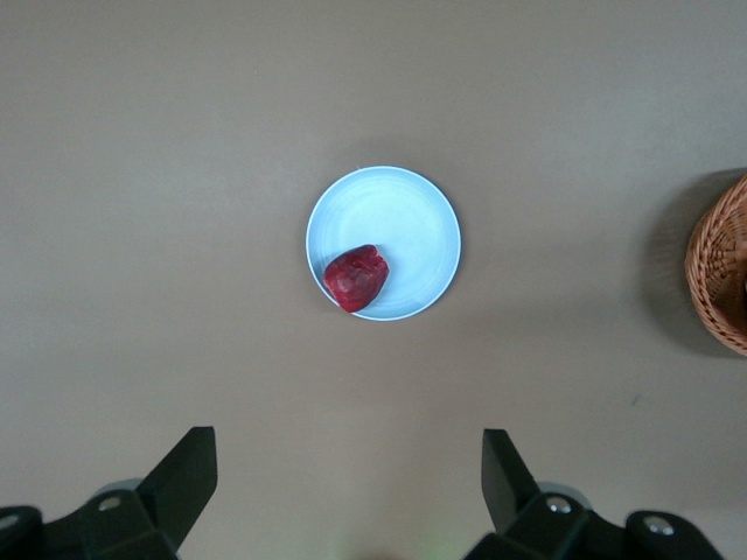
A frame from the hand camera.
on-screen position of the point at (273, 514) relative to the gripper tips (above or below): below
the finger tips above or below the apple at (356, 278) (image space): below
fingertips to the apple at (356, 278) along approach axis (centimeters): 38.2
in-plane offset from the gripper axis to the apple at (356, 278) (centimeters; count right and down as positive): (-1.5, -3.7)
